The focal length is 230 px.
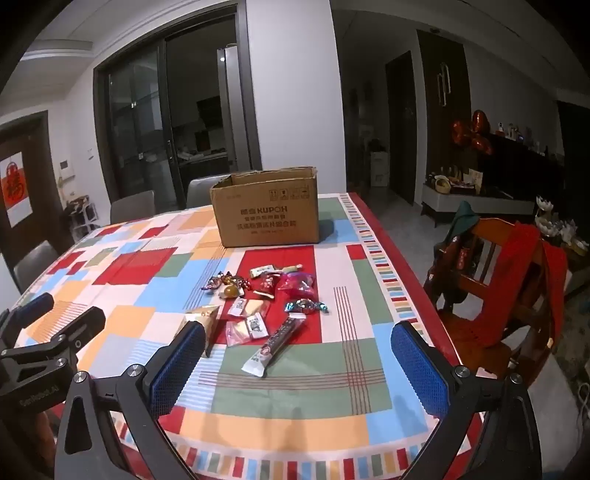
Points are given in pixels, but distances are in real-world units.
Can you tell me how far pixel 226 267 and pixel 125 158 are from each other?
6.582ft

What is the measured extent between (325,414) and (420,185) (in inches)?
110.17

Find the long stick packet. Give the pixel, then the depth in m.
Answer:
[274, 341], 0.274 m

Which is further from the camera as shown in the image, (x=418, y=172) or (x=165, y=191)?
(x=418, y=172)

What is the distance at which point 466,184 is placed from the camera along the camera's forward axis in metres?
1.91

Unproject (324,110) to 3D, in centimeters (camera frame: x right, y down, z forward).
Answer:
(17.6, -96.9, 130.5)

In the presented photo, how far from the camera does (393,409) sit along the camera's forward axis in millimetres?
189

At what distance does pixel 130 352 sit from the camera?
268 millimetres

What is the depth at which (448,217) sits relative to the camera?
214.5 cm

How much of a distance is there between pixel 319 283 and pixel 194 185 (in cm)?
83.1

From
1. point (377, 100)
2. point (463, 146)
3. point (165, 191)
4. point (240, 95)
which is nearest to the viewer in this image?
point (240, 95)

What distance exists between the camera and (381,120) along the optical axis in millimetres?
3148

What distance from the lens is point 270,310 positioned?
346 millimetres

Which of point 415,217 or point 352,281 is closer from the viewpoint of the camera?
point 352,281

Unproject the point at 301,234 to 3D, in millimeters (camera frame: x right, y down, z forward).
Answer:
(6, -44, 502)

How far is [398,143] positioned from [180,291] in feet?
11.11

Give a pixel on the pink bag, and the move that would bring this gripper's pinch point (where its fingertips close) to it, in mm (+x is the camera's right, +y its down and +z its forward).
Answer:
(297,282), offset (-3, 8, 225)

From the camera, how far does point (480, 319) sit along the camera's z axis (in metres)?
0.45

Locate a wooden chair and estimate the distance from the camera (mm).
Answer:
(474, 287), 470 mm

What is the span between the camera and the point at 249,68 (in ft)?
3.74
